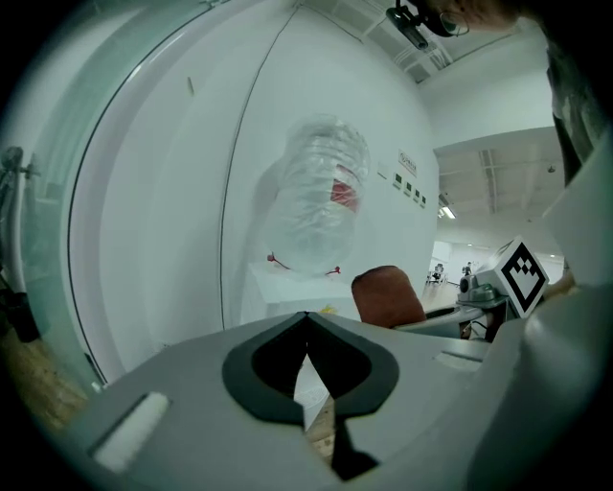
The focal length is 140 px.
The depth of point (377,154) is 0.691 m.
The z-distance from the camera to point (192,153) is 0.369 m.
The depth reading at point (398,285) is 0.153 m.
